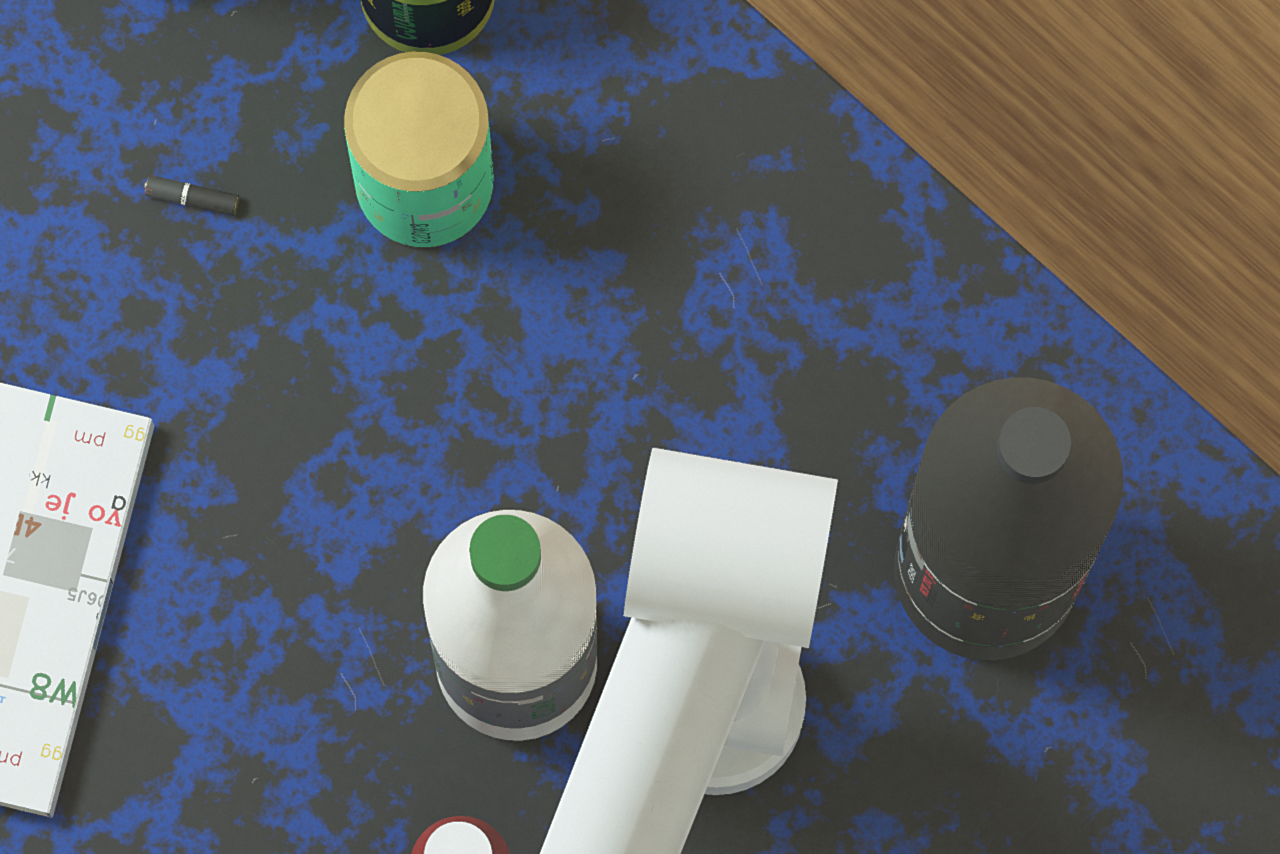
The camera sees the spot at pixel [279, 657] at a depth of 267 cm.
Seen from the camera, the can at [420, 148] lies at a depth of 259 cm.
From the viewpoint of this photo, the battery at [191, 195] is 270 cm away.
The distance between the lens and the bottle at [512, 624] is 244 cm.
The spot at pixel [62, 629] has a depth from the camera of 266 cm.
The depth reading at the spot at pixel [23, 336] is 270 cm.
